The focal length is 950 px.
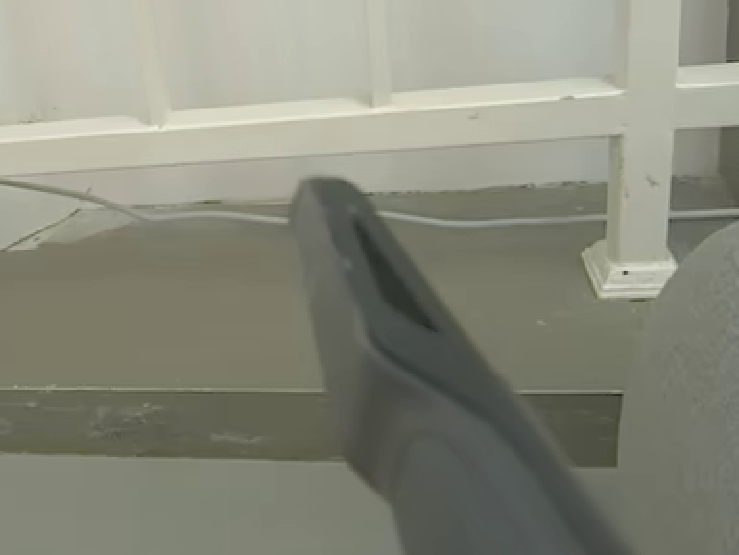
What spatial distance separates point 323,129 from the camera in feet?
2.71

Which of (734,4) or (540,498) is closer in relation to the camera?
(540,498)

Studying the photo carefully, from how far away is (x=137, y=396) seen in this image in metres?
0.81

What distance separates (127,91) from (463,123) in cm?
43.0

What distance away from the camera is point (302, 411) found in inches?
31.93

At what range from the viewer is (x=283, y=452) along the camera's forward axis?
0.84 metres

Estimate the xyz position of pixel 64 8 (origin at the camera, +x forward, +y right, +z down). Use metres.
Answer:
(1.000, -0.332, -0.300)

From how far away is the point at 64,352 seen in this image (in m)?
0.86

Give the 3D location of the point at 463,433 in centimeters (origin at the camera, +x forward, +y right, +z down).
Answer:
(8.3, 0.7, 1.2)

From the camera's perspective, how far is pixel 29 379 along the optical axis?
829 millimetres

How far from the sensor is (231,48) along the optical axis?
1.05 m

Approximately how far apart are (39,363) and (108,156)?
0.670ft

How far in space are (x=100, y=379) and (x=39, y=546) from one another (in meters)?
0.15

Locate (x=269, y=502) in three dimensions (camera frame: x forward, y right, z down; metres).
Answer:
(0.806, -0.082, 0.182)

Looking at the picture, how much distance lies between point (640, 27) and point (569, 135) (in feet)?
0.32

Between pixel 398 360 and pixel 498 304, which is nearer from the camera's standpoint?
pixel 398 360

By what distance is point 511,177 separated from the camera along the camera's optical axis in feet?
3.57

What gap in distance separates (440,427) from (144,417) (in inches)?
30.49

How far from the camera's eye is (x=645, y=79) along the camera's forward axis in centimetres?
81.7

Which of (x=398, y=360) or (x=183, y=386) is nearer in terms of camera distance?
(x=398, y=360)

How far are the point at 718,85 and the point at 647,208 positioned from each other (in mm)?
115
